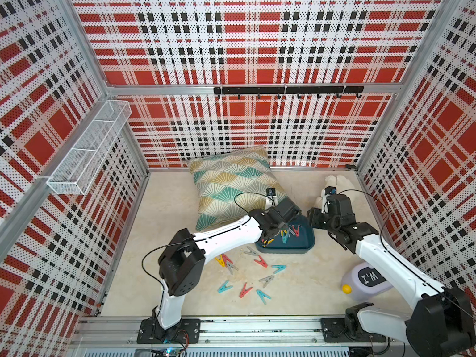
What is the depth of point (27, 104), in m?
0.596
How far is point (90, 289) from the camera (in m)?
0.837
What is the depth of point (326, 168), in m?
1.281
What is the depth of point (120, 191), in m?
1.052
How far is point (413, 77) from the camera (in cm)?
86.5
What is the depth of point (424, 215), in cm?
84.1
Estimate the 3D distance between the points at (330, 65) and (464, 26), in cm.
38.5
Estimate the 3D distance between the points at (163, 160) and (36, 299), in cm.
80.0
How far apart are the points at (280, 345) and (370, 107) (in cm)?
101.3
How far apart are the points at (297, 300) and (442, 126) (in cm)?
78.6
